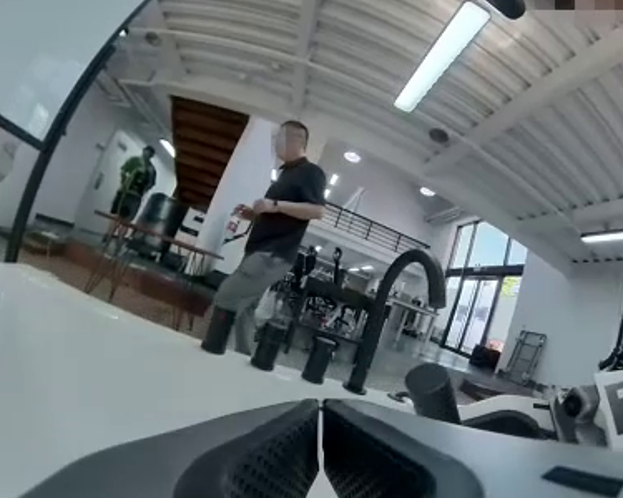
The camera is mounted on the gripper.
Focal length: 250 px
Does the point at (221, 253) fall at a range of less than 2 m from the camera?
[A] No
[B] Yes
A

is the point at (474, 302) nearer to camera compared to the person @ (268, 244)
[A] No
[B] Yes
A

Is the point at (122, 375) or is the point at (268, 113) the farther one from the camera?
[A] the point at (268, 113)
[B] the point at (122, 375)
A

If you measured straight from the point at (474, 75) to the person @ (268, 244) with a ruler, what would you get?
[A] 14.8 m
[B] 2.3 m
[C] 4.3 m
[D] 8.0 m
B

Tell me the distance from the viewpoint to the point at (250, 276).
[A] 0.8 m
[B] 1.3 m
B

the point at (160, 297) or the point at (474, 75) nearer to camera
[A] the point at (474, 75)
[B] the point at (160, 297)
A

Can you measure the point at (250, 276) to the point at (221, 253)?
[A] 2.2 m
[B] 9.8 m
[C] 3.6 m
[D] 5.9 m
A

